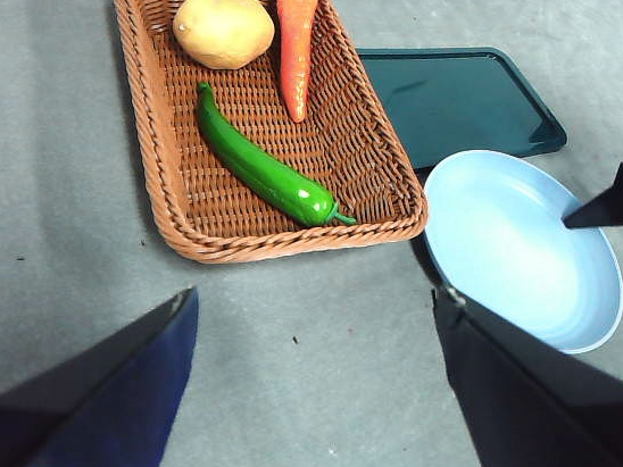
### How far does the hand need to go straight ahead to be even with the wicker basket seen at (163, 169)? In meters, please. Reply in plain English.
Counting only the direction the gripper points, the wicker basket seen at (163, 169) is ahead of the jaw tips by 0.198 meters.

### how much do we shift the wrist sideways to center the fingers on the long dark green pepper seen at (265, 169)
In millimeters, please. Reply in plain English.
To line the gripper up with the long dark green pepper seen at (265, 169), it needs to move 38 millimeters to the left.

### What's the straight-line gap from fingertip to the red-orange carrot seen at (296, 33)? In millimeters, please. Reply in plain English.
The distance separating the red-orange carrot seen at (296, 33) from the fingertips is 358 millimeters.

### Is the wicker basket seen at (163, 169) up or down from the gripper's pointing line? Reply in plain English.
To aim directly at the wicker basket seen at (163, 169), the end effector must shift, in its own frame, down.

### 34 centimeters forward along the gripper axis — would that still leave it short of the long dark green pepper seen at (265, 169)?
No

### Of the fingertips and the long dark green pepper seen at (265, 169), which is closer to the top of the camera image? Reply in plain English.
The long dark green pepper seen at (265, 169) is nearer the top of the camera image than the fingertips.

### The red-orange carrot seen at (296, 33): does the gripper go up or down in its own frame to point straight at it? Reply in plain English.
In the end effector's frame, the vertical direction toward the red-orange carrot seen at (296, 33) is up.

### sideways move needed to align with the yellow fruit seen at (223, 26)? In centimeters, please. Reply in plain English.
For the fingers to line up with the yellow fruit seen at (223, 26), the hand should shift 7.5 centimeters to the left.

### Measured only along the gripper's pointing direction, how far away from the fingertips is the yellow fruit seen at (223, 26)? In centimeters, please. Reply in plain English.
Moving straight along its axis, the tool tip reaches the level of the yellow fruit seen at (223, 26) after 31.4 centimeters.

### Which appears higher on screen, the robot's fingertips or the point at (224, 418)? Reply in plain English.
The robot's fingertips are higher in the camera image.

